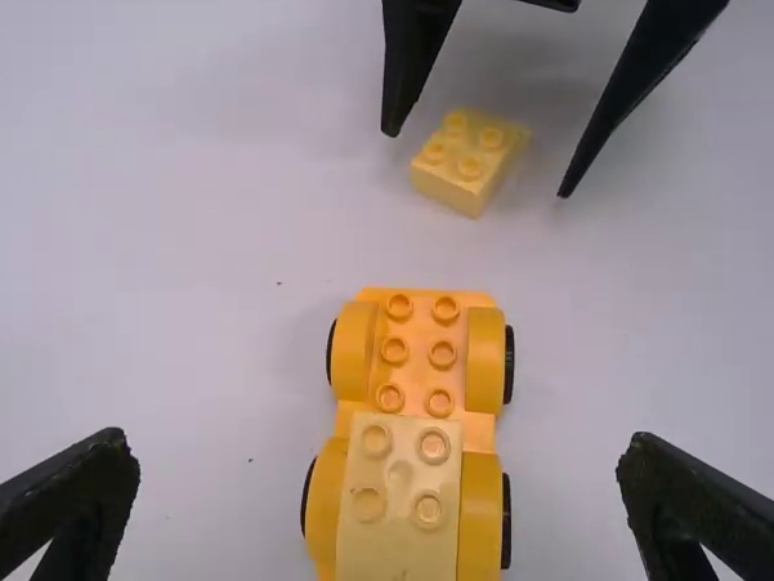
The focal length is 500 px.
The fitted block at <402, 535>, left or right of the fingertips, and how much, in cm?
0.7 centimeters right
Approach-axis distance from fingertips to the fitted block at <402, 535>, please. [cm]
Around 1.7 centimeters
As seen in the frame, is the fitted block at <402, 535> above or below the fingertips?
Below
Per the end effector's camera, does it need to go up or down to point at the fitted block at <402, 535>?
Down
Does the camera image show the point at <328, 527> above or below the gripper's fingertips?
Below
